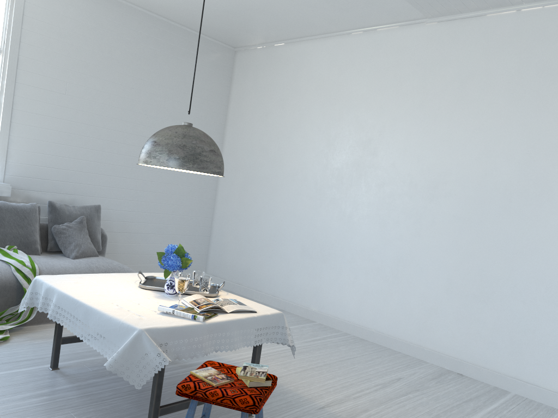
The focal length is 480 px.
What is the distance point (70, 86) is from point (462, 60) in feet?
14.7

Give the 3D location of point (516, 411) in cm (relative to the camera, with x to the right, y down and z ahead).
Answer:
(199, 163, 405)

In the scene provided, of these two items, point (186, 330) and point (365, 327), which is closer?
point (186, 330)

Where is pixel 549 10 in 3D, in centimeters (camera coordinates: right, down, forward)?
(253, -195, 452)

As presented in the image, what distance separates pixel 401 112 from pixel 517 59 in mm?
1275

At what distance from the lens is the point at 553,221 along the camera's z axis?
4.39 m

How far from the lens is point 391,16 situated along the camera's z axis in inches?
213

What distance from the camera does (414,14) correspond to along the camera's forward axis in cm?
528

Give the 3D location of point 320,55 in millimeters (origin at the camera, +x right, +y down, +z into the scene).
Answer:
(548, -2141, 6357)

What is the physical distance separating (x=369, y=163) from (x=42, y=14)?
4.11 metres

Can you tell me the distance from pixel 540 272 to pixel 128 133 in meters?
5.09

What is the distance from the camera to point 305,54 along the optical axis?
6538mm

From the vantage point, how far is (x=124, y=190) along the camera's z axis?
6.49 metres

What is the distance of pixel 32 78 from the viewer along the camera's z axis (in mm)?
5478

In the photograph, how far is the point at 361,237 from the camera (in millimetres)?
5756

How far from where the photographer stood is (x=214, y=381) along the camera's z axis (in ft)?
7.73

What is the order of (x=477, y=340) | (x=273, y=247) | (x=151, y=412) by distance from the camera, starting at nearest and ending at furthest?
1. (x=151, y=412)
2. (x=477, y=340)
3. (x=273, y=247)

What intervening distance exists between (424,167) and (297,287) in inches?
90.0

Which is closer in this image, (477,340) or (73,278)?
(73,278)

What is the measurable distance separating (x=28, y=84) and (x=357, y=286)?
14.6ft

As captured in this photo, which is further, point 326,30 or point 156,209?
point 156,209

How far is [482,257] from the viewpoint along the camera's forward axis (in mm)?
4792

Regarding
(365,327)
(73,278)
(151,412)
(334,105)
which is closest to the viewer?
(151,412)
